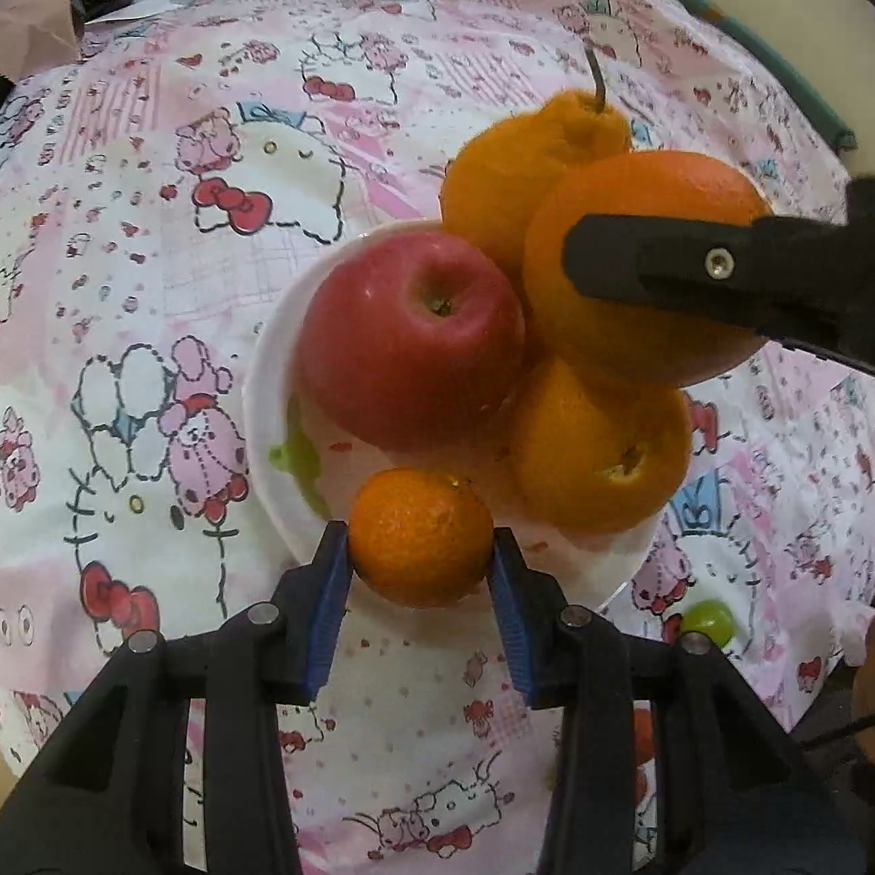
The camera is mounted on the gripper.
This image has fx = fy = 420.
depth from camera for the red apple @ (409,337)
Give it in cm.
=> 12.2 cm
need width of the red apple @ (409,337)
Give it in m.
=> 0.076 m
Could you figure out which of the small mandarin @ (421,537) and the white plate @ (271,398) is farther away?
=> the white plate
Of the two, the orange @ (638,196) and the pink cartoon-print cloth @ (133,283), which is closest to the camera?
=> the orange
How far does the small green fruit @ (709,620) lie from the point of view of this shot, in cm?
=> 16.9 cm
